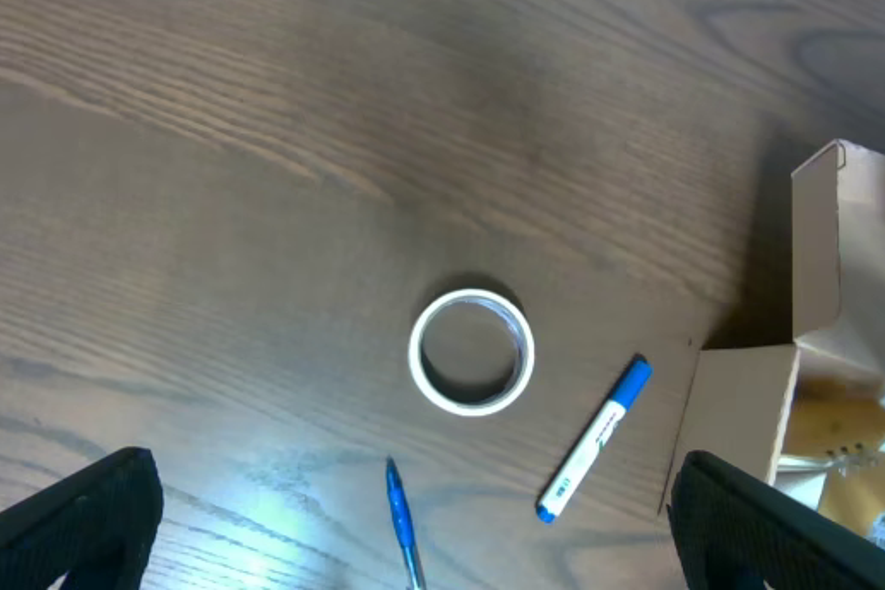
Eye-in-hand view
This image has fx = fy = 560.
If the blue pen at column 637, row 375 should be pushed toward the tape roll at column 481, row 298, do the fingers go on its left or right side in the camera image? right
Which direction of camera yaw, right or left, would bring the blue pen at column 637, row 375 closer to the middle of the image? right
